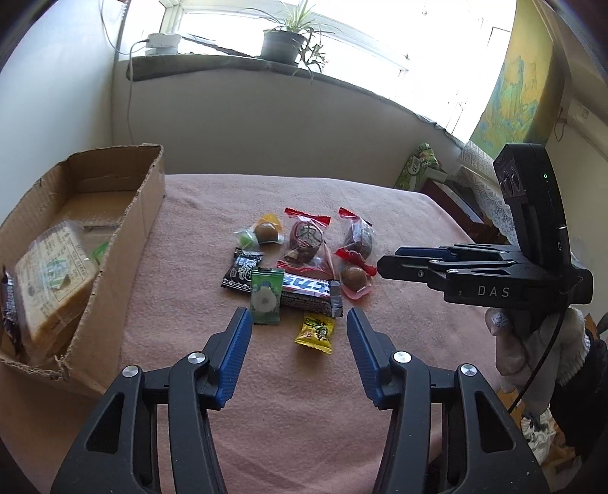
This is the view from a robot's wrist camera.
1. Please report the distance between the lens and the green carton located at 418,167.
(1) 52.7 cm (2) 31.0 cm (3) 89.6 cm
(3) 89.6 cm
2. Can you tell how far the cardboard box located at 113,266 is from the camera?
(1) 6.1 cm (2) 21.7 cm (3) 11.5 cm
(3) 11.5 cm
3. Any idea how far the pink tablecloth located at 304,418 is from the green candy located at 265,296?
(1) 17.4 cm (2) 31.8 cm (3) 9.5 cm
(3) 9.5 cm
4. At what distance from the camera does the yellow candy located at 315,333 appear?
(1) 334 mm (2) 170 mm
(2) 170 mm
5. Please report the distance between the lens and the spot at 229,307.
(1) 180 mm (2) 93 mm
(1) 180 mm
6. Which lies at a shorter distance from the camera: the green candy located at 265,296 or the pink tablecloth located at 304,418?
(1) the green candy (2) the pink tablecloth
(2) the pink tablecloth
